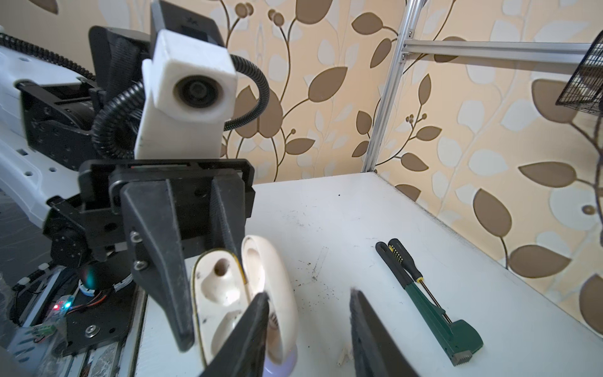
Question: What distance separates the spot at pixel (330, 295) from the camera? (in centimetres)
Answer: The spot at pixel (330, 295) sits about 37.1 cm away.

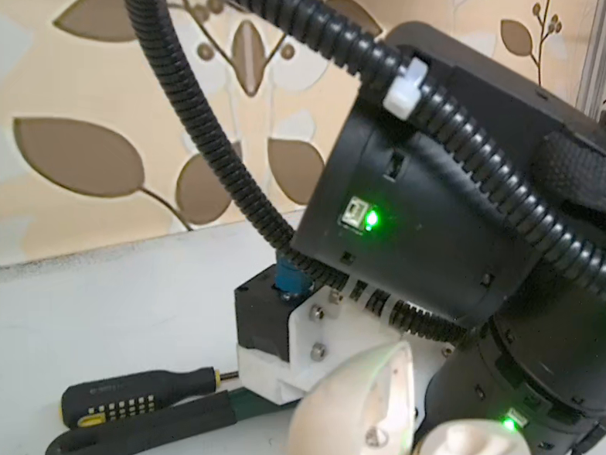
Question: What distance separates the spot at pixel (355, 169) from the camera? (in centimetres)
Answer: The spot at pixel (355, 169) sits about 13.2 cm away.

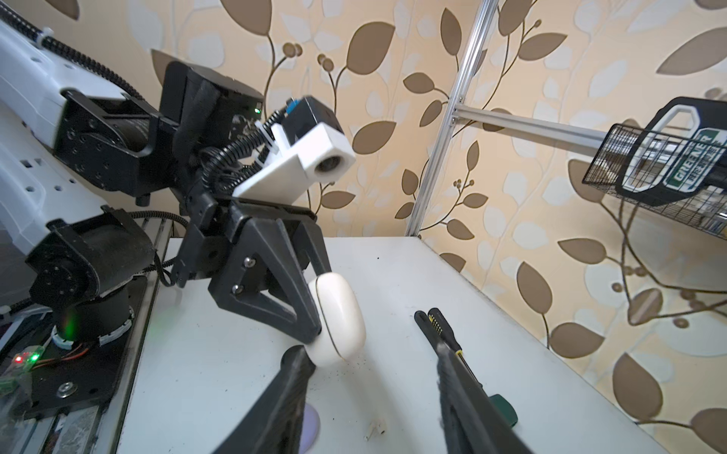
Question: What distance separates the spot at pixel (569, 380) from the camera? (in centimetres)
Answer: The spot at pixel (569, 380) sits about 49.3 cm away.

